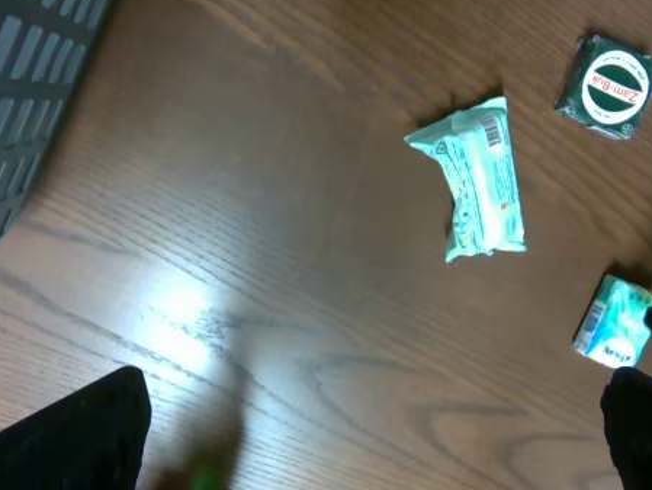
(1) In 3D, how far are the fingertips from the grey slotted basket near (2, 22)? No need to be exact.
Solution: I estimate 9 in.
